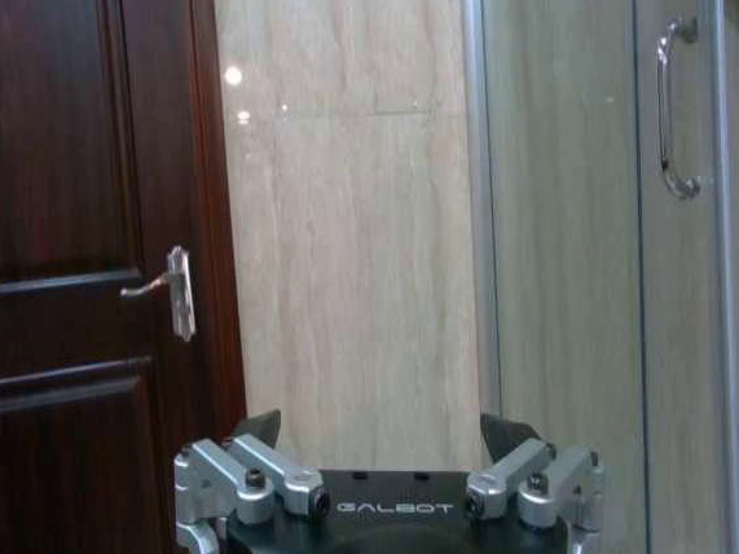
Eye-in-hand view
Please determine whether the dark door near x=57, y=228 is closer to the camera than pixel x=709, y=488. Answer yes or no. no
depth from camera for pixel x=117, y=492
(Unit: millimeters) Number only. 858
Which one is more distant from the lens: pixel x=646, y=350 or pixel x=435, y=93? pixel x=435, y=93
